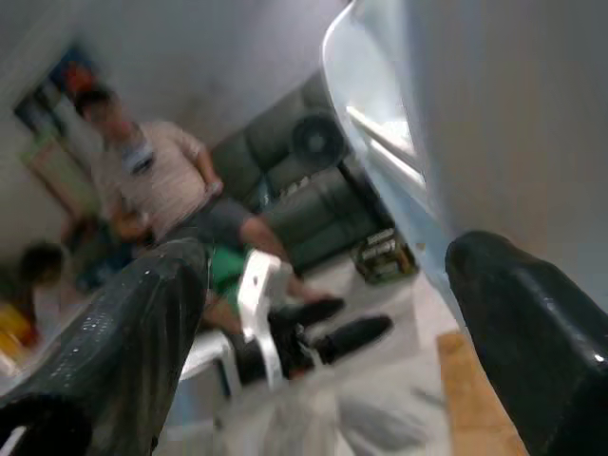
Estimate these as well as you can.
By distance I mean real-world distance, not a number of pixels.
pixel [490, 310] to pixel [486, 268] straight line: 0.9 centimeters
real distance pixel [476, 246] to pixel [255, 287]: 25.5 centimeters
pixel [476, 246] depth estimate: 8.8 centimeters
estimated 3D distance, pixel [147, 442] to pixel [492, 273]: 7.3 centimeters
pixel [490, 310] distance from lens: 8.0 centimeters
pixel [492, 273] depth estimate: 7.7 centimeters
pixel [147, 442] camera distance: 6.9 centimeters
